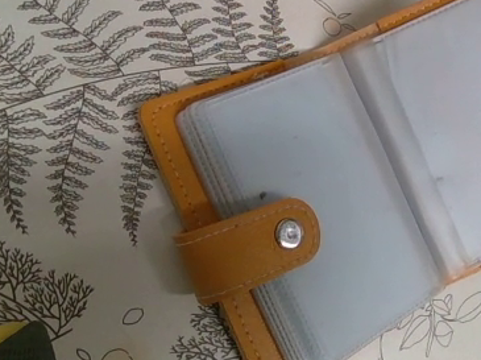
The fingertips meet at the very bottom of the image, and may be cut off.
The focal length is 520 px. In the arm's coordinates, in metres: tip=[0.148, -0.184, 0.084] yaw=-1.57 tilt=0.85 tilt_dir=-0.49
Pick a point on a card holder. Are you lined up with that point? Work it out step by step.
Card holder: pixel (226, 268)
Spot straight below the gripper: (187, 328)
Error right in the image ≈ 0.006 m
Error up in the image ≈ 0.017 m
Image right, in the arm's axes = (cos(yaw), sin(yaw)) = (cos(-1.57), sin(-1.57)) = (0.001, -1.000)
Image up, in the arm's axes = (-sin(yaw), cos(yaw)) = (1.000, 0.001)
Move = error right * image right + error up * image up = 0.006 * (0.001, -1.000) + 0.017 * (1.000, 0.001) = (0.017, -0.006) m
New position = tip + move = (0.148, -0.184) + (0.017, -0.006) = (0.165, -0.190) m
Distance to move = sqrt(0.017^2 + (-0.006)^2) = 0.018 m
Lined up (within 0.02 m)? 0.018 < 0.02, so yes
